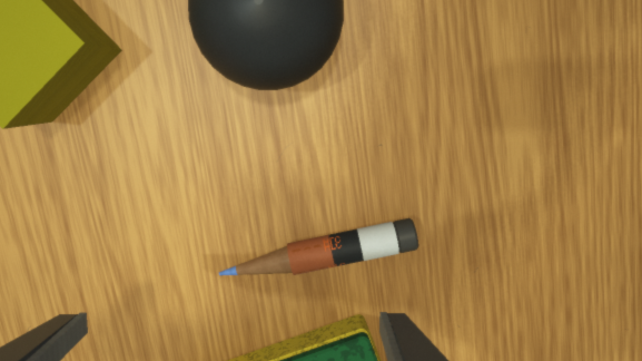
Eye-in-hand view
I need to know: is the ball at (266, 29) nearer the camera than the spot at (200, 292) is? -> Yes.
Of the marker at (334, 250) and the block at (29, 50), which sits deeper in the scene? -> The marker.
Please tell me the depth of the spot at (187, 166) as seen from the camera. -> Approximately 22.4 cm.
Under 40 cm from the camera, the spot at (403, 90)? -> Yes.
